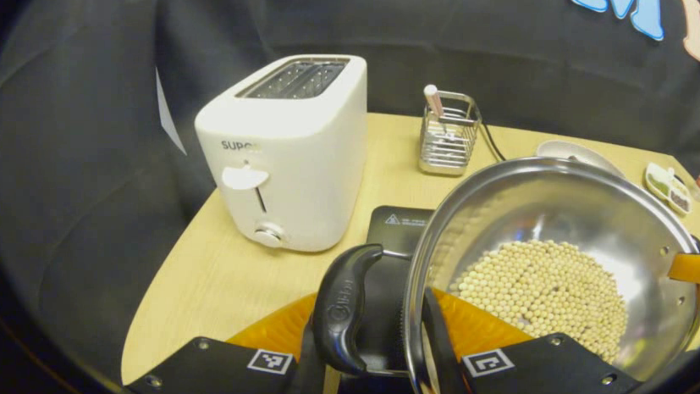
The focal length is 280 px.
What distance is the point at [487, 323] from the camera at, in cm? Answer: It's roughly 9.1 cm from the lens.
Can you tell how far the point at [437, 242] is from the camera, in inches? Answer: 5.7 in or so.
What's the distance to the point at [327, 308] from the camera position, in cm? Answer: Around 10.6 cm.
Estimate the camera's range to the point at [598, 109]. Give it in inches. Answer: Estimated at 17.1 in.
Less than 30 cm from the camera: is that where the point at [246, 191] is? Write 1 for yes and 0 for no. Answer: 1
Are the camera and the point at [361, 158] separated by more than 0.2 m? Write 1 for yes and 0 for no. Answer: 1
